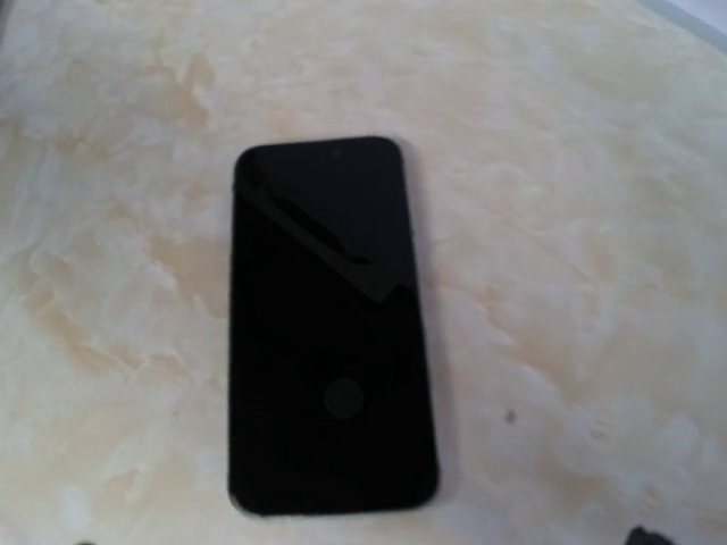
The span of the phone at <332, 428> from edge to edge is 0.068 meters.
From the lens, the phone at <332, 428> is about 0.189 meters away.
